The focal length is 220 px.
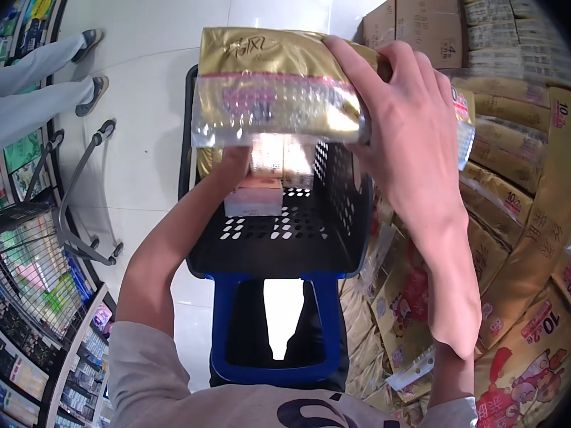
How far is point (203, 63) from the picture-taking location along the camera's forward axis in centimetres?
11.7

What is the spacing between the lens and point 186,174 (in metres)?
0.409

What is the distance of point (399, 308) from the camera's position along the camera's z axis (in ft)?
1.568

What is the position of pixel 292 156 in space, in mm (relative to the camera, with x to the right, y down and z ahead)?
(22, -165, 615)

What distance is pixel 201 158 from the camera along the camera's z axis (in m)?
0.450

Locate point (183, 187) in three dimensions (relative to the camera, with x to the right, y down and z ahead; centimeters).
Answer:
(-20.1, -5.4, 40.3)

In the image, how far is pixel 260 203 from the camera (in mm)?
580

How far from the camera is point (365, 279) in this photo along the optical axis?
2.229 ft

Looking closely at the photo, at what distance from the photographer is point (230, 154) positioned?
1.259 ft

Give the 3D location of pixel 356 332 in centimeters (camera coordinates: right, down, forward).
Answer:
(26.9, 43.6, 70.1)

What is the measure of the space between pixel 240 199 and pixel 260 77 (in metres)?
0.441

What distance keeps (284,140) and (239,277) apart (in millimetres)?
381

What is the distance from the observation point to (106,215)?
3.309 ft

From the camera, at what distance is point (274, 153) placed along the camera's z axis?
0.595m
